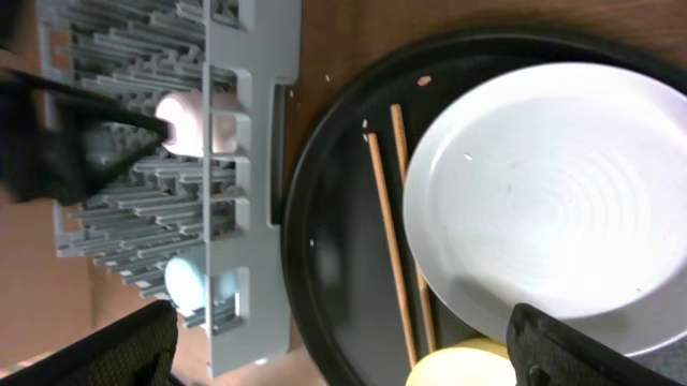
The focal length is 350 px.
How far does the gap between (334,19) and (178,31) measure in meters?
0.25

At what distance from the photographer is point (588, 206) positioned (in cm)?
21.8

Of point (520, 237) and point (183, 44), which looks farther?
point (183, 44)

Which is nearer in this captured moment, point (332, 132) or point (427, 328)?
point (427, 328)

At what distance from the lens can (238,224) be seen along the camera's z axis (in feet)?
1.13

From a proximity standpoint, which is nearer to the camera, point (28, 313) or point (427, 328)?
point (427, 328)

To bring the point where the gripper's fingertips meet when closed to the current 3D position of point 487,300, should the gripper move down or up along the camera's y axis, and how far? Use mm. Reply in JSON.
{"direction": "down", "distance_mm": 47}

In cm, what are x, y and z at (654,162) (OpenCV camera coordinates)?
(17.9, -1.7, 19.6)

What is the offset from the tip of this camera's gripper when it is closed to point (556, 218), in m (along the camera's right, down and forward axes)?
(0.144, -0.018, 0.135)

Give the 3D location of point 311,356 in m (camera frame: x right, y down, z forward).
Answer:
(-0.030, 0.171, 0.360)

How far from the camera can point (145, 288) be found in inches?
17.38

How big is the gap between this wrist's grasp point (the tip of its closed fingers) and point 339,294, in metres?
0.27

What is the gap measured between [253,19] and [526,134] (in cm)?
24.9

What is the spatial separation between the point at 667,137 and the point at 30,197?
0.37m

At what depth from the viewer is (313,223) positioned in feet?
1.20

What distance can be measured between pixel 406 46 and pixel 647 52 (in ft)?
0.48

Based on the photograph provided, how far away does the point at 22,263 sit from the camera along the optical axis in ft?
2.40

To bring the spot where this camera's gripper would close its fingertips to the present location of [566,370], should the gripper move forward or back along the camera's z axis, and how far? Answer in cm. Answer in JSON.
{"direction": "back", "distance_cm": 2.4}

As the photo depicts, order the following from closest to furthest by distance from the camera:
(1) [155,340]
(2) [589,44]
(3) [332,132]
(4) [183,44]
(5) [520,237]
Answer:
(1) [155,340], (2) [589,44], (5) [520,237], (3) [332,132], (4) [183,44]

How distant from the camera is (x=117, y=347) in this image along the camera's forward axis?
7.1 cm

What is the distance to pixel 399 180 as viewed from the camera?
0.30 metres

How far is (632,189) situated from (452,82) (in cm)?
13.4

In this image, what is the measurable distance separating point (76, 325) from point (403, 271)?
34.37 inches

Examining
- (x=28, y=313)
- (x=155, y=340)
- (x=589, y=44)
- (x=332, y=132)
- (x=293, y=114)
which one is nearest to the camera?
(x=155, y=340)

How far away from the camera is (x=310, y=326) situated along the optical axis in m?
0.37

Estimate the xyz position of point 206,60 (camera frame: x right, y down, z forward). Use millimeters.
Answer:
(-112, -110, 290)

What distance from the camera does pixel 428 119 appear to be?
0.28 meters
